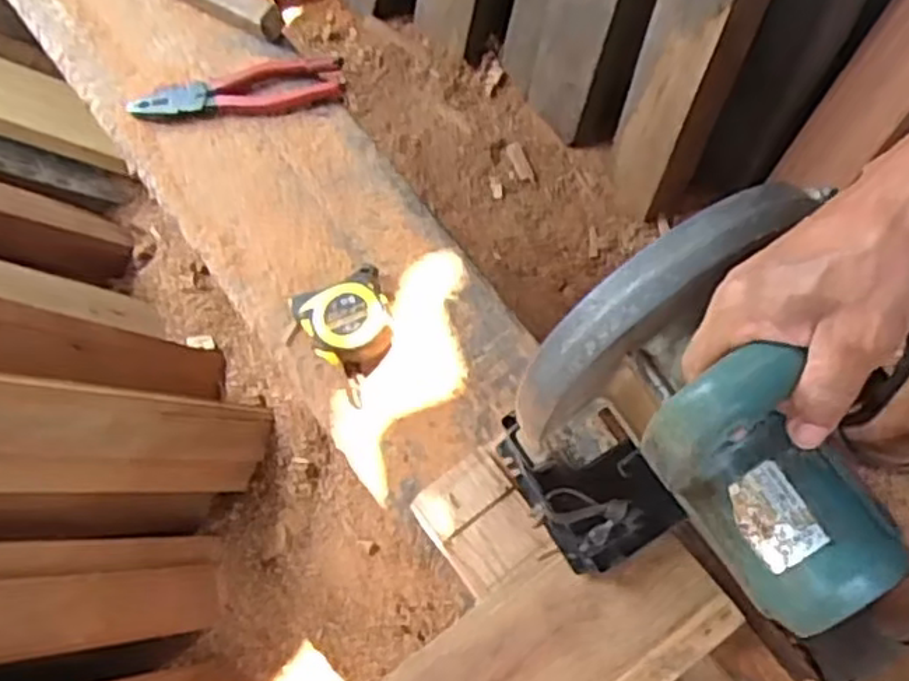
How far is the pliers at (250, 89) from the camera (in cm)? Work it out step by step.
Opposite edges: (127, 105), (345, 94)
Actual size across the view ≈ 20.1 cm
Apparent size = √((345 − 127)² + (105 − 94)²) = 218 px
Focal length ≈ 840 px
Depth = focal length × actual size ÷ apparent size = 840 × 20.1 ÷ 218 = 77.4 cm
